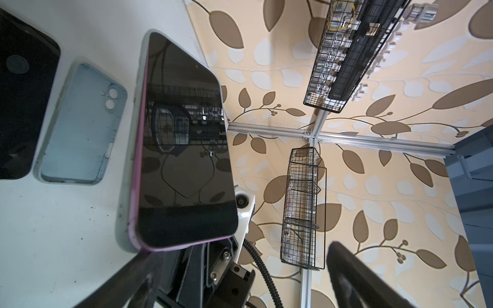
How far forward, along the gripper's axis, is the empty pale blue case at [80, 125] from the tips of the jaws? 16.5cm.
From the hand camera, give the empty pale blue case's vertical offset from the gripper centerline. 1.7cm up.
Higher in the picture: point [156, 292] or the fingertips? The fingertips.
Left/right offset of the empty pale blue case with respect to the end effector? 22.2cm left.
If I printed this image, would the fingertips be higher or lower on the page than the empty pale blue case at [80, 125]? Lower.
